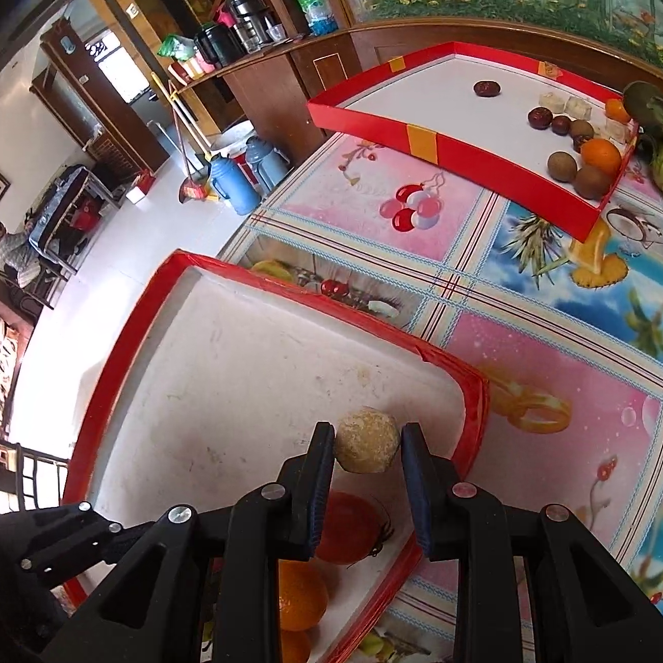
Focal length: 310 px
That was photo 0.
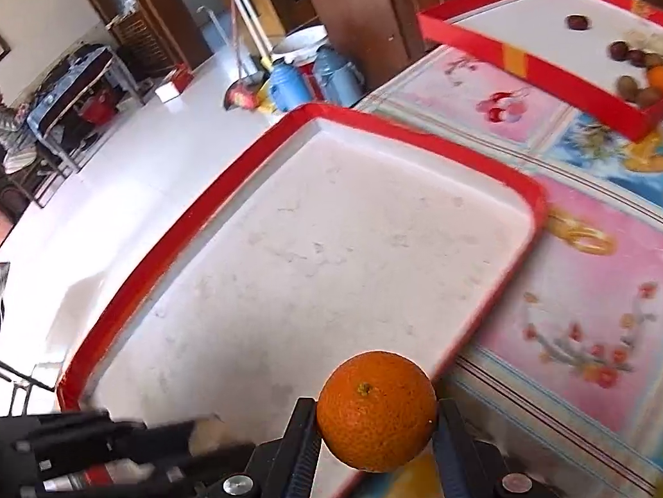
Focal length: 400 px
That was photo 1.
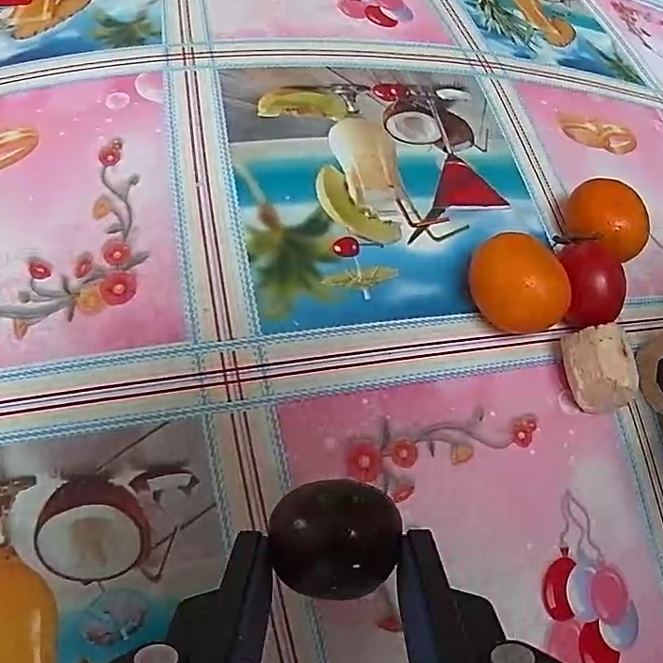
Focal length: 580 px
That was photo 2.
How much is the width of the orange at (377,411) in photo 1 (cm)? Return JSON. {"answer_cm": 3.3}
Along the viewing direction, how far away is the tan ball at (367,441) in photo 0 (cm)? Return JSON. {"answer_cm": 10.9}
